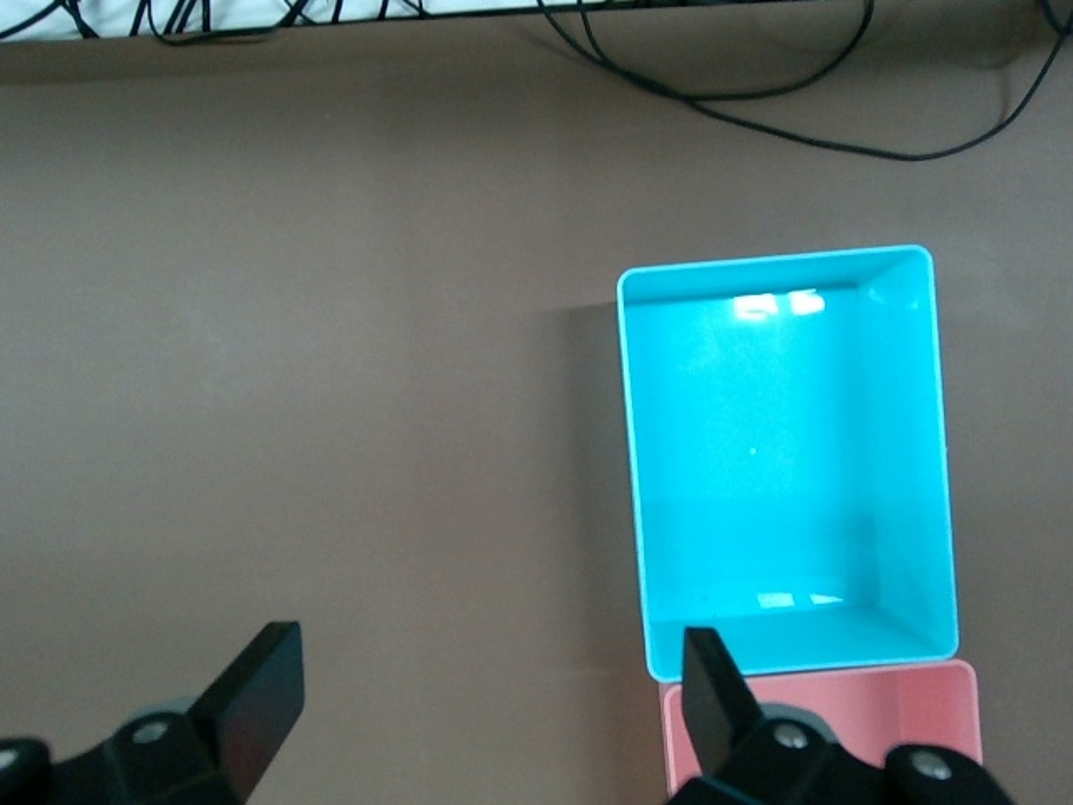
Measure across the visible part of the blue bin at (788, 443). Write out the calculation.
Physical size ≈ 24.8 cm
Opposite edges: (633, 476), (944, 451)
Size in the image = √((944 − 633)² + (476 − 451)²) = 312 px
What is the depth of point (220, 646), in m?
0.602
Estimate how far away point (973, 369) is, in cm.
58.4
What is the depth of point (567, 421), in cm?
59.4
